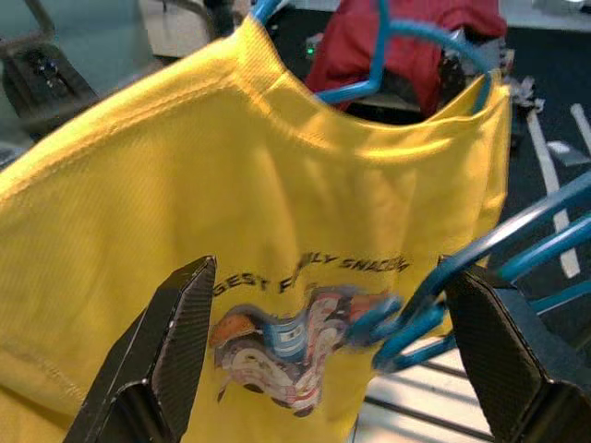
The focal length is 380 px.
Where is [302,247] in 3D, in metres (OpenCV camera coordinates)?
(0.005, 0.018, 0.234)

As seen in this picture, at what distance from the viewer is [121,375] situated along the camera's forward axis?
68mm

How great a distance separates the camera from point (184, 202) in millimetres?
165

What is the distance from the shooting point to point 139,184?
0.146 meters

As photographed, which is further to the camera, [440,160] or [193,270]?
[440,160]

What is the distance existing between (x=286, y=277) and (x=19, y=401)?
140 millimetres

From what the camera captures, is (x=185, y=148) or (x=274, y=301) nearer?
(x=185, y=148)

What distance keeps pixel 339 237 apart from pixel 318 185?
5.1cm

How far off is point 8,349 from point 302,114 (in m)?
0.150

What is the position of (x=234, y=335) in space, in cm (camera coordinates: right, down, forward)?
(-4.5, 8.6, 27.5)

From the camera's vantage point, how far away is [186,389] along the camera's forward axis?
0.082 meters

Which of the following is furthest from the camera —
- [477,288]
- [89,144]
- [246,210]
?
[246,210]

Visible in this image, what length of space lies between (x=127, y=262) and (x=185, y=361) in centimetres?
9.0

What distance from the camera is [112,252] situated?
0.152 m

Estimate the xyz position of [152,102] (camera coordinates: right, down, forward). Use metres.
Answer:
(-0.052, -0.043, 0.135)

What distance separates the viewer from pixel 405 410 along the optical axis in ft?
2.549

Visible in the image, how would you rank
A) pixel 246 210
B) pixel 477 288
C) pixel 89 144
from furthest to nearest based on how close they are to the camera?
pixel 246 210
pixel 89 144
pixel 477 288

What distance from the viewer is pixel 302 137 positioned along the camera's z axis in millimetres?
175

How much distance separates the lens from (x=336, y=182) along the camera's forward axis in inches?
8.03

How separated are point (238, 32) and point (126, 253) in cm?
10.0

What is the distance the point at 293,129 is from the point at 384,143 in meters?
0.061

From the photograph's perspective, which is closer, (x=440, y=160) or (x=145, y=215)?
(x=145, y=215)

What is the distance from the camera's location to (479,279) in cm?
9.2
